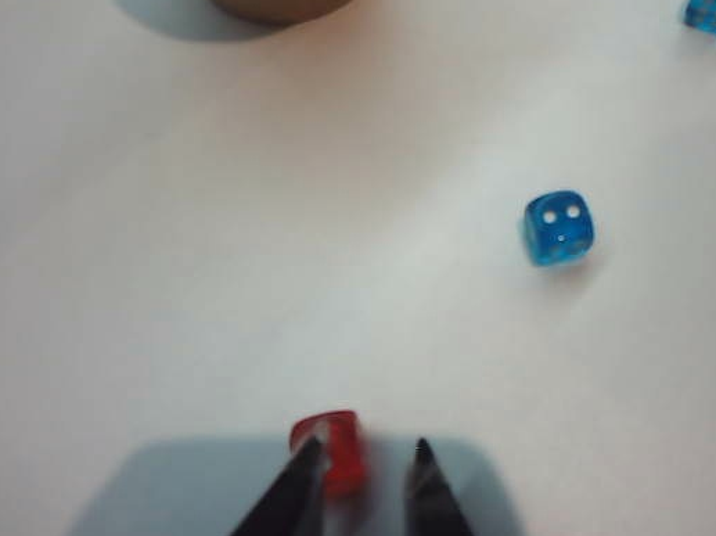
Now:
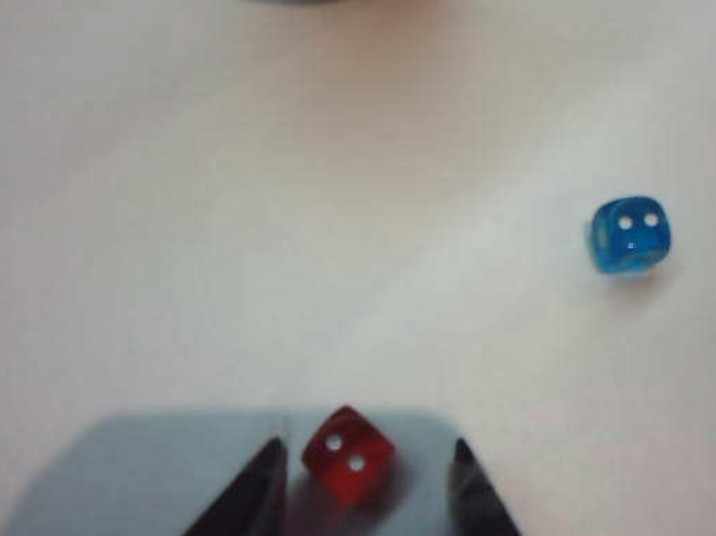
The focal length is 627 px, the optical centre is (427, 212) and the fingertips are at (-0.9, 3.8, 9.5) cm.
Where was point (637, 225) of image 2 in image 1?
[561, 218]
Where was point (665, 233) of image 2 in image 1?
[588, 223]
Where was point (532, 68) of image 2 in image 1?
[462, 79]
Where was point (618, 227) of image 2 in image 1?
[544, 222]
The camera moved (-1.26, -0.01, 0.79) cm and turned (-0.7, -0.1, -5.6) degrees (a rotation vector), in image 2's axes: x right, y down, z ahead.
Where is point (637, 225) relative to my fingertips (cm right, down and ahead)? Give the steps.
Same point in image 1: (561, 218)
Lens distortion: small
Corrected for the turn = (561, 218) rotated by (0.7, 0.1, 5.6) degrees = (561, 223)
Parallax in x = 561 − 637 = -76 px
Pixels from centre = 561 − 427 = 134 px
Depth = (focal length × move right − pixels from centre × move ahead) ÷ parallax = (627 × (-1.26) − 134 × 0.79) ÷ (-76) = (-790.02 − 105.86) ÷ (-76) = -895.88 ÷ (-76) = 11.8 cm
Right of the camera = (x − centre x) × depth ÷ focal length = (637 − 427) × 11.8 ÷ 627 = 4.0 cm
Down from the camera = (y − centre y) × depth ÷ focal length = (225 − 212) × 11.8 ÷ 627 = 0.2 cm
Offset = (right, down, depth) − fingertips = (4.0, 0.2, 11.8) − (-0.9, 3.8, 9.5) = (4.9, -3.6, 2.3) cm
Would closing now pinch that exact spot? no
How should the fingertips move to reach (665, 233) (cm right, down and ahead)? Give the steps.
Same point in image 1: (588, 223)
Lens distortion: small
Corrected for the turn = (588, 223) rotated by (0.7, 0.1, 5.6) degrees = (588, 231)
Parallax in x = 588 − 665 = -77 px
Pixels from centre = 588 − 427 = 161 px
Depth = (focal length × move right − pixels from centre × move ahead) ÷ parallax = (627 × (-1.26) − 161 × 0.79) ÷ (-77) = (-790.02 − 127.19) ÷ (-77) = -917.21 ÷ (-77) = 11.9 cm
Right of the camera = (x − centre x) × depth ÷ focal length = (665 − 427) × 11.9 ÷ 627 = 4.5 cm
Down from the camera = (y − centre y) × depth ÷ focal length = (233 − 212) × 11.9 ÷ 627 = 0.4 cm
Offset = (right, down, depth) − fingertips = (4.5, 0.4, 11.9) − (-0.9, 3.8, 9.5) = (5.4, -3.4, 2.4) cm
Would closing now pinch that exact spot? no
